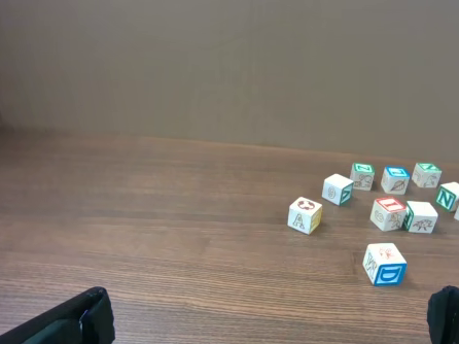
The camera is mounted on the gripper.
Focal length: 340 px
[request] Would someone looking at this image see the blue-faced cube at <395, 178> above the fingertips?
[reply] Yes.
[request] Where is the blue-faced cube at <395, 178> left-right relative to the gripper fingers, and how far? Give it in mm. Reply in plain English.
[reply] Lining my fingers up with the blue-faced cube at <395, 178> takes a sideways move of 174 millimetres to the right.
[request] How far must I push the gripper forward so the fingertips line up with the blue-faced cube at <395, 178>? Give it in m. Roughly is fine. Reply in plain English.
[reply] Along the tool axis, the blue-faced cube at <395, 178> sits beyond the tool tip by 0.38 metres.
